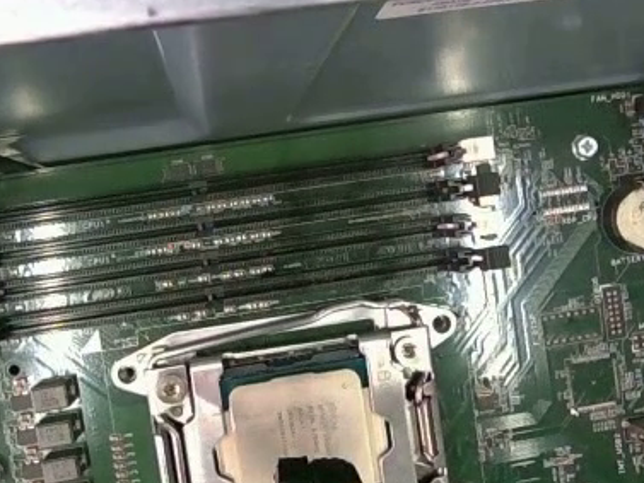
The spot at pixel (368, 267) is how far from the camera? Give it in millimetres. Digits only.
202
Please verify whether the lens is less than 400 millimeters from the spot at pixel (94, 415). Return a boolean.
true
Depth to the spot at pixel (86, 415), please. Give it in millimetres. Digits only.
193
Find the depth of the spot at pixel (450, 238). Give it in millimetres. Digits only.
203
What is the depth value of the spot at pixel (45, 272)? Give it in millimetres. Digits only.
188
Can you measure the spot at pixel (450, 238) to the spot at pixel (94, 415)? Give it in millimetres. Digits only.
116
